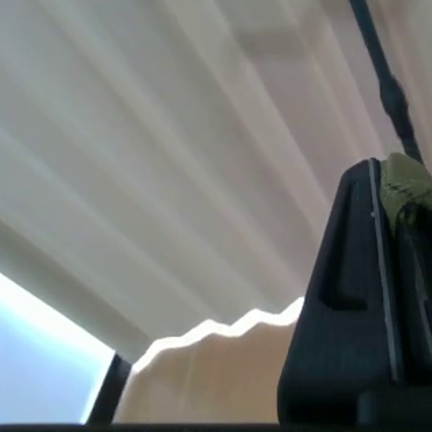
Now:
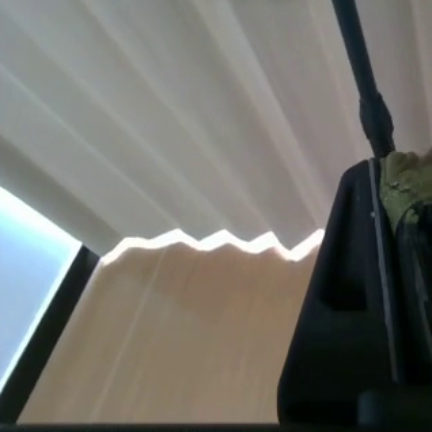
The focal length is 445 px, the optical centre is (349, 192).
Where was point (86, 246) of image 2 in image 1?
[118, 355]
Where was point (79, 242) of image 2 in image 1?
[111, 350]
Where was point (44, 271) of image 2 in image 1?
[79, 387]
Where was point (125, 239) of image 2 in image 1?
[156, 342]
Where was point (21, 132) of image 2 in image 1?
[59, 241]
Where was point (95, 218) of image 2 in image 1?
[125, 323]
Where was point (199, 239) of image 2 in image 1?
[230, 324]
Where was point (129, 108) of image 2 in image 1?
[163, 190]
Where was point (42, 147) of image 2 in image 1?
[78, 252]
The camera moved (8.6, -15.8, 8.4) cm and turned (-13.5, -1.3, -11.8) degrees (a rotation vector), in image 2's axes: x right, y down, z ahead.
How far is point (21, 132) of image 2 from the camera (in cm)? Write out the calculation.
In image 1: (59, 241)
Lens distortion: small
With the camera's turn undone = (59, 241) rotated by (13.5, 1.3, 11.8) degrees = (75, 77)
Disparity in y = 77 - 132 = -55 px
Pixels from centre = 77 - 192 = -115 px
Depth = (focal length × move down - pixels from centre × move ahead) / disparity = (445 × (-15.8) - (-115) × 8.4) / (-55) = (-7031 - (-966)) / (-55) = -6065 / (-55) = 110.3 cm
